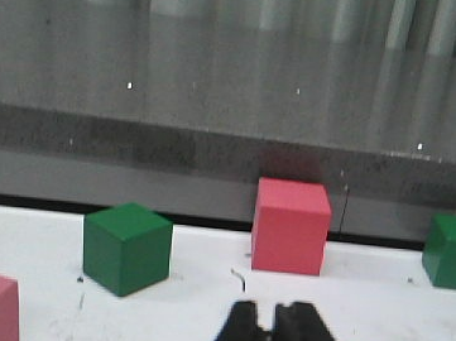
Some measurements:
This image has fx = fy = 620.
Can I get the width of the green cube at (125, 239), in cm? Number only. 6.4
Please report the distance between the lens and the green cube at (125, 239). [cm] Number only. 44.6
